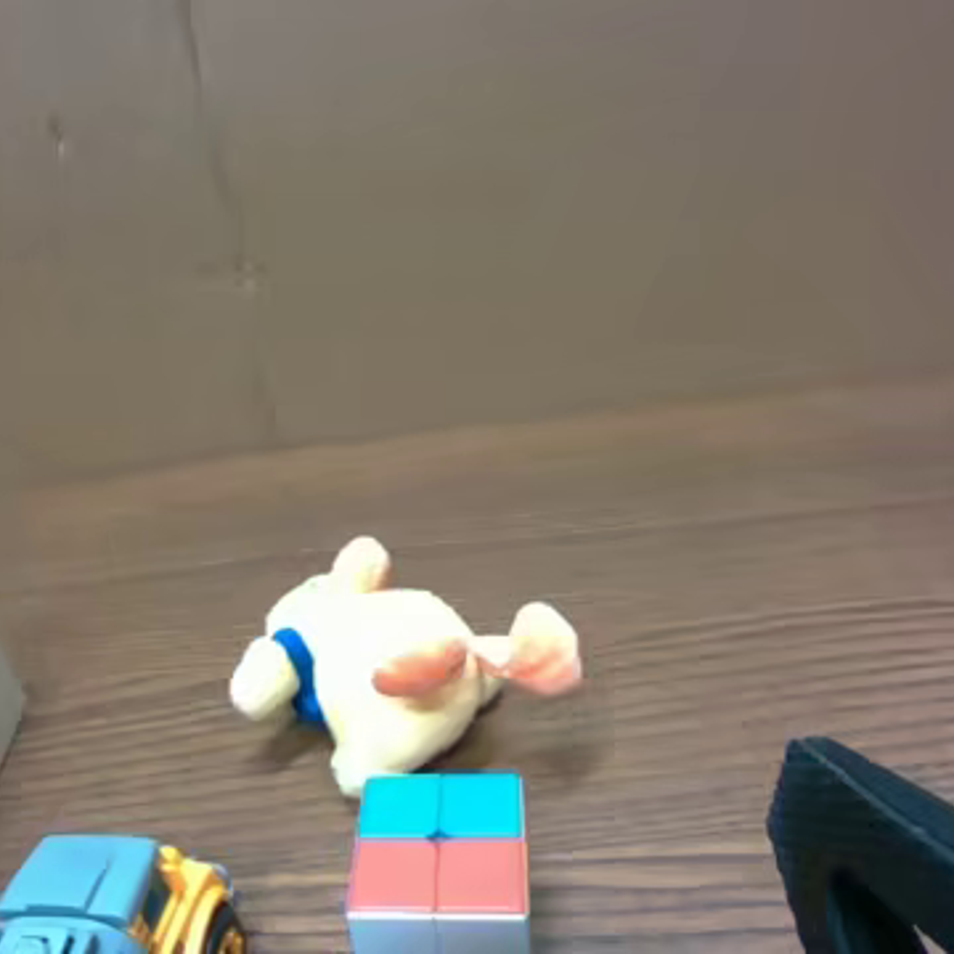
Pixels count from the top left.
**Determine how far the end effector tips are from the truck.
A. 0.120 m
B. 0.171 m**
B. 0.171 m

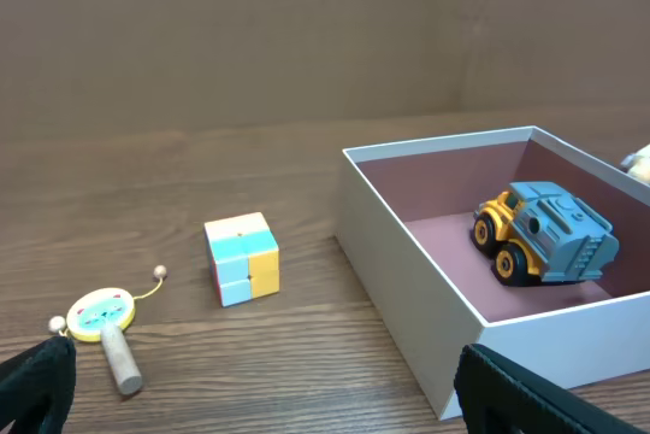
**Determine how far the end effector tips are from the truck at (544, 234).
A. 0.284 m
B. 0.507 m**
A. 0.284 m

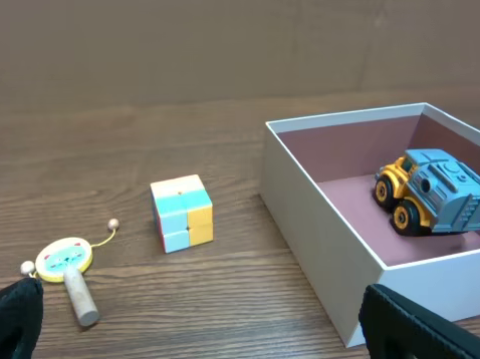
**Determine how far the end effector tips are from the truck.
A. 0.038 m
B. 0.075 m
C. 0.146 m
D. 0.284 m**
D. 0.284 m

